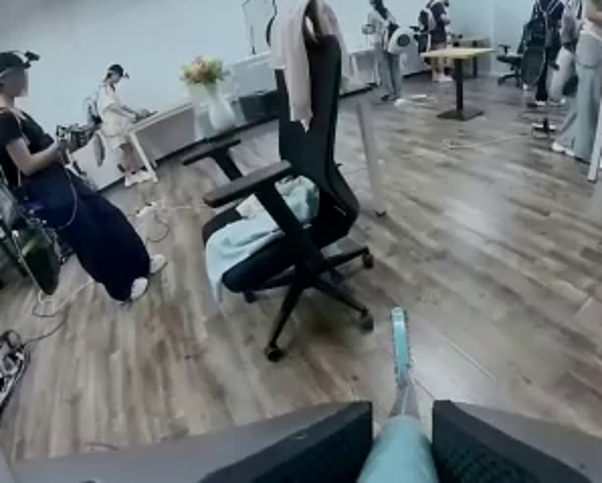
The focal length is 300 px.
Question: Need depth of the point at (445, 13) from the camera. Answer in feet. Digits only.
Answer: 13.9

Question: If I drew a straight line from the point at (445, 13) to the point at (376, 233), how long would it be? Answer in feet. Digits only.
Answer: 16.7

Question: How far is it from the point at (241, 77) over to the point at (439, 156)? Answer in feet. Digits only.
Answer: 5.1

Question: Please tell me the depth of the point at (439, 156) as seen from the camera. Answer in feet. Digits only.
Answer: 7.3

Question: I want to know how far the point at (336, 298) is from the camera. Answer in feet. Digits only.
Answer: 4.1

